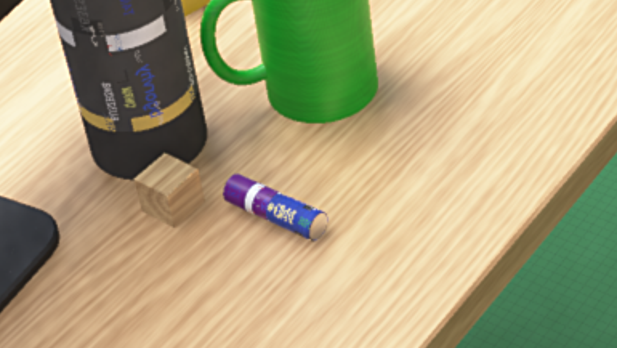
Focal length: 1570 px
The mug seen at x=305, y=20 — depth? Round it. 0.94 metres.
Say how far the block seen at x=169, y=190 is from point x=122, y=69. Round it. 0.08 metres.
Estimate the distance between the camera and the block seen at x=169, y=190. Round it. 0.92 metres.
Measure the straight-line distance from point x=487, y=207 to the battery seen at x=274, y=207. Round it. 0.12 metres.
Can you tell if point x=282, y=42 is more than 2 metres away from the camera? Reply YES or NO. NO.
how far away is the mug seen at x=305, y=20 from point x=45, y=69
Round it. 0.22 metres.
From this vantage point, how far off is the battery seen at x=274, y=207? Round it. 0.92 metres.
